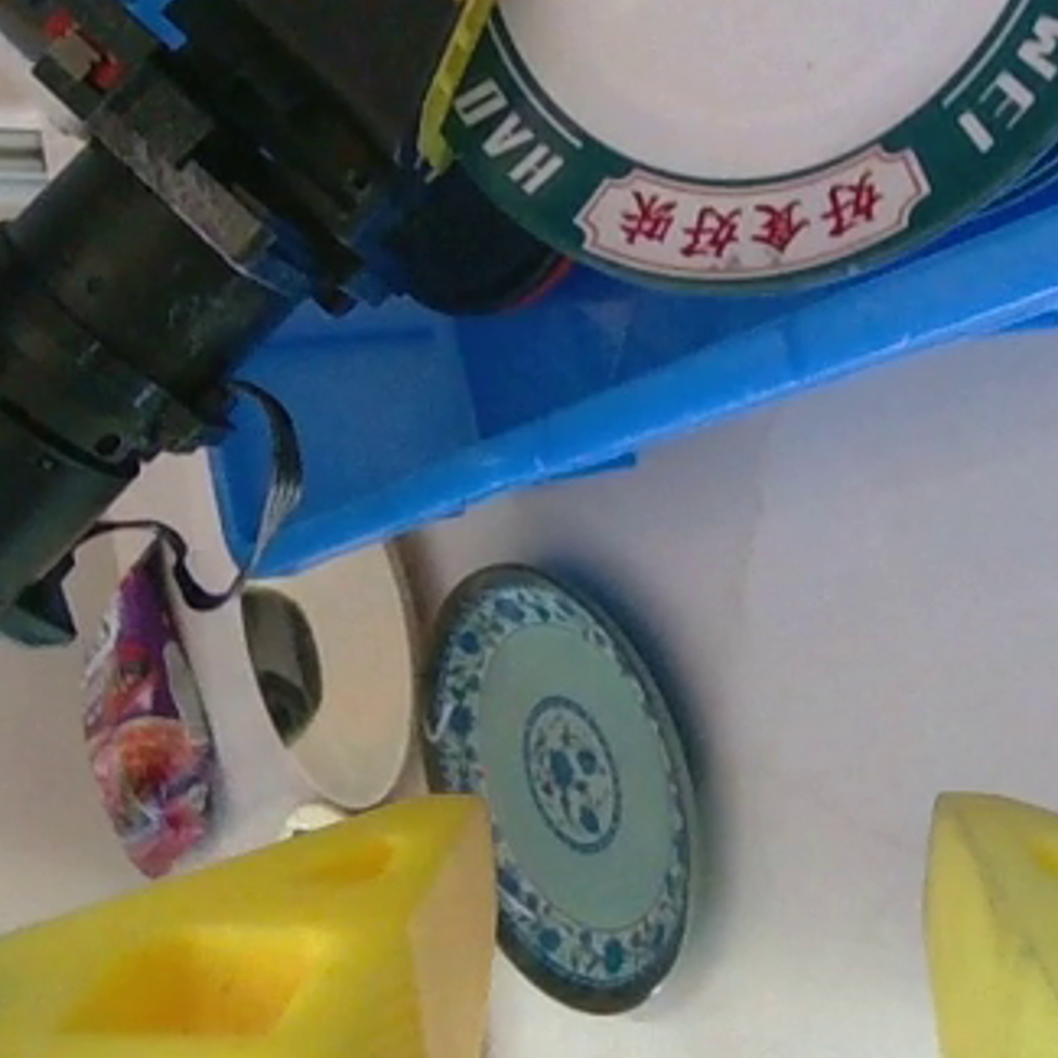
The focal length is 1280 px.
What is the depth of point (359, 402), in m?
0.428
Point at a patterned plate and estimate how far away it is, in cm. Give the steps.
Pixel: (551, 724)
Edge pixels: (475, 576), (655, 987)
Size in the image = √((655 − 475)² + (987 − 576)²) = 449 px
True size ≈ 14.7 cm
Depth = focal length × true size ÷ size in the image = 1280 × 14.7 ÷ 449 = 41.9 cm
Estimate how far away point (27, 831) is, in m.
0.750
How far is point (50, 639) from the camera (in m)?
0.293
